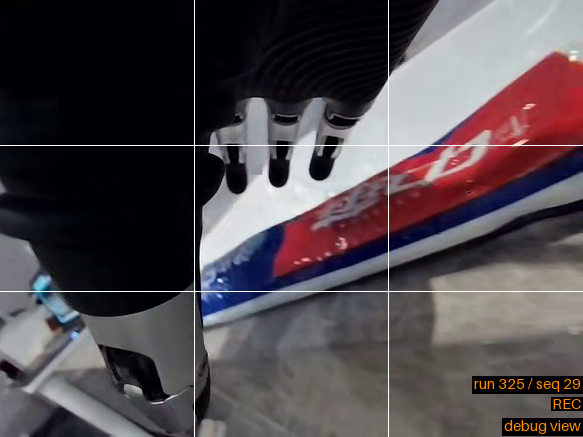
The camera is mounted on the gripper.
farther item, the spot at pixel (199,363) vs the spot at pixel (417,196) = the spot at pixel (417,196)
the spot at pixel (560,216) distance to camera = 0.111 m
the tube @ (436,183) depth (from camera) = 0.116 m
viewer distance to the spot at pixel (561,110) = 0.090 m
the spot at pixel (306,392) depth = 0.124 m
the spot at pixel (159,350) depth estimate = 0.074 m
